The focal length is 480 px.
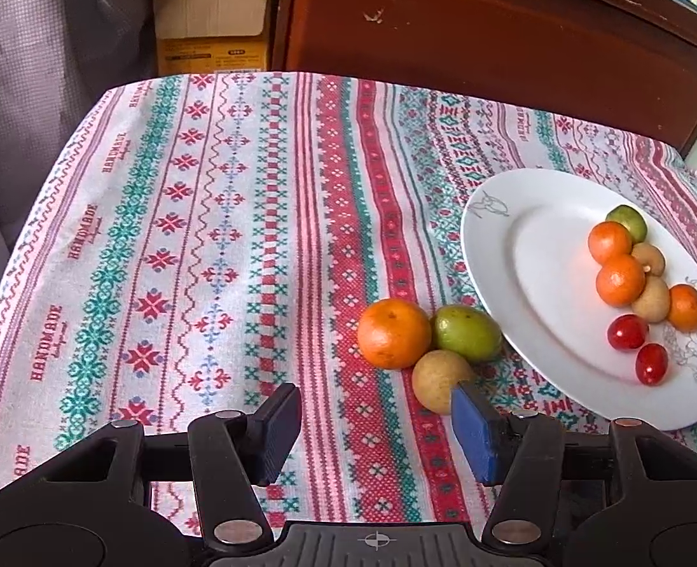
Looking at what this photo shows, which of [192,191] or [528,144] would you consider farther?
[528,144]

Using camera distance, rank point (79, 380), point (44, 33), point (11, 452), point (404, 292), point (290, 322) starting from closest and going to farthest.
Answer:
point (11, 452), point (79, 380), point (290, 322), point (404, 292), point (44, 33)

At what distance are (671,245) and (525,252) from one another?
14.1 cm

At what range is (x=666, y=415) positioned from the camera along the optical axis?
0.199 metres

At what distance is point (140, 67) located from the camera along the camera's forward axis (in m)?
0.471

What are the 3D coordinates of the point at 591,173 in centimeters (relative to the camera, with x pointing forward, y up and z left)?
(36.3, 9.5, -20.8)

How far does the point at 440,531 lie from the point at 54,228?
0.256 metres

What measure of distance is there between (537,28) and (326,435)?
13.80 inches

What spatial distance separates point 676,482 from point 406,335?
143 mm

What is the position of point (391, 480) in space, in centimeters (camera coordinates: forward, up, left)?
(17.8, -7.9, -1.6)

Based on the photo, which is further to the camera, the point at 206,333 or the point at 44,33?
the point at 44,33

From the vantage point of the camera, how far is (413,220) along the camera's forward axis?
0.915 ft

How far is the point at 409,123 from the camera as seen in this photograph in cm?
35.2

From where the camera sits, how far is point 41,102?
0.383 meters

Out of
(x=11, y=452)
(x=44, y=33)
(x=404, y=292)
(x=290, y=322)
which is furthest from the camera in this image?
(x=44, y=33)

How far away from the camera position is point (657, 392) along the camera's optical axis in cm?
21.3

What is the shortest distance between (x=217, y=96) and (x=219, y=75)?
0.020 m

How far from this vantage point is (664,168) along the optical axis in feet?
1.322

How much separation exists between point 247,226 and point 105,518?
0.691 ft

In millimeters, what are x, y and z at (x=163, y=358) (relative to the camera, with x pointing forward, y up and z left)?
(198, -33, 83)

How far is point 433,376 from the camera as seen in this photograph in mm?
193

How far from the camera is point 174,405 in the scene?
0.604ft
